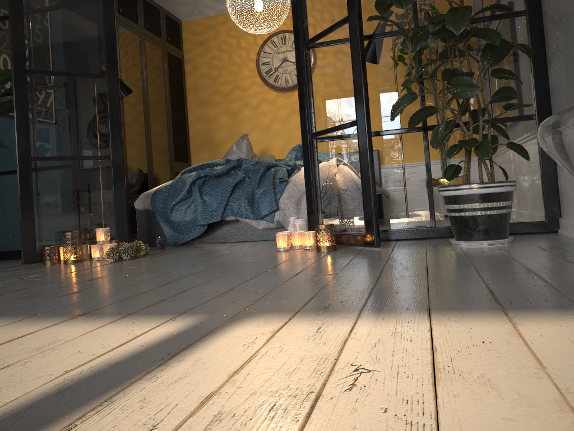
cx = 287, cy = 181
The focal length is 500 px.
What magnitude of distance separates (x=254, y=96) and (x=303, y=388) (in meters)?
5.42

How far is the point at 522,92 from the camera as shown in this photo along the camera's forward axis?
274 cm

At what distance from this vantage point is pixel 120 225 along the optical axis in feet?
11.0

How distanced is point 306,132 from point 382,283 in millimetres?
1610

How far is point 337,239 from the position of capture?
2.78 m

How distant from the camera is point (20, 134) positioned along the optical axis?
10.1 ft

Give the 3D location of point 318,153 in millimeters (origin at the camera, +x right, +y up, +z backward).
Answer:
(187, 166, -2934)

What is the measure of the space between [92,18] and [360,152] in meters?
2.10

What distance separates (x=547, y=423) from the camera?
0.57 m

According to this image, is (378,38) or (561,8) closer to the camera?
(561,8)

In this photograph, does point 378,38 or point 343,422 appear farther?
point 378,38

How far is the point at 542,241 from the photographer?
233 centimetres

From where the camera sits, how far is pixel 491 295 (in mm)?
1258

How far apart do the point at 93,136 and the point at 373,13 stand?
1969 millimetres

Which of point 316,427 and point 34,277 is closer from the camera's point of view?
point 316,427

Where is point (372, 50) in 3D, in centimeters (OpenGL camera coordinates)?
(51, 78, -296)

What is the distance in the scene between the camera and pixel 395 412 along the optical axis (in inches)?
24.6

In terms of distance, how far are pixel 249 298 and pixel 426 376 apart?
0.78m

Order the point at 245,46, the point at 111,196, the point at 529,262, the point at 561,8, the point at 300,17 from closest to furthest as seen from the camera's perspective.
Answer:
the point at 529,262 < the point at 561,8 < the point at 300,17 < the point at 111,196 < the point at 245,46

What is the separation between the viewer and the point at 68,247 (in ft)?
9.65

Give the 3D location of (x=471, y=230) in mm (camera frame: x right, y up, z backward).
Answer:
(861, -227, -2311)

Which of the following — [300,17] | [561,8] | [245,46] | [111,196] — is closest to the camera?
[561,8]

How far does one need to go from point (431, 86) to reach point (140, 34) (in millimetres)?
3504
